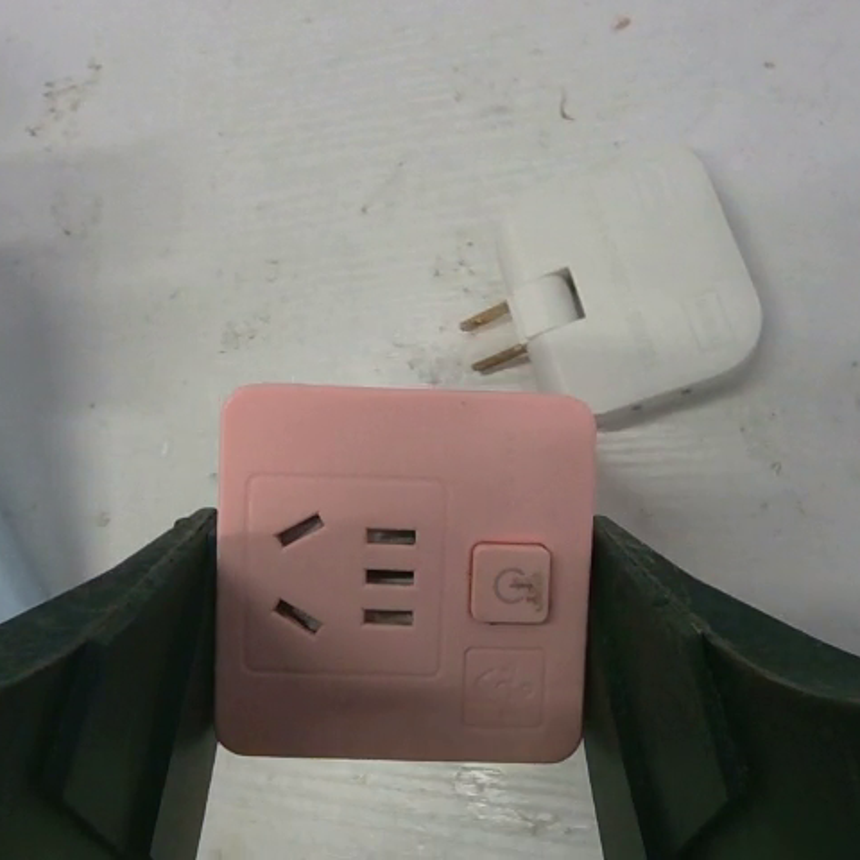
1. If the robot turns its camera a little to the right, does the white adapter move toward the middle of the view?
yes
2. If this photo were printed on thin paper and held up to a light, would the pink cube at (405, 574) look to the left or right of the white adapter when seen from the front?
left
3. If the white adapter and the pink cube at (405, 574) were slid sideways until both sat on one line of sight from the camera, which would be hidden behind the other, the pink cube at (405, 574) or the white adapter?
the white adapter
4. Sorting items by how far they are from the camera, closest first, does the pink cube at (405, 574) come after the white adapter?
no
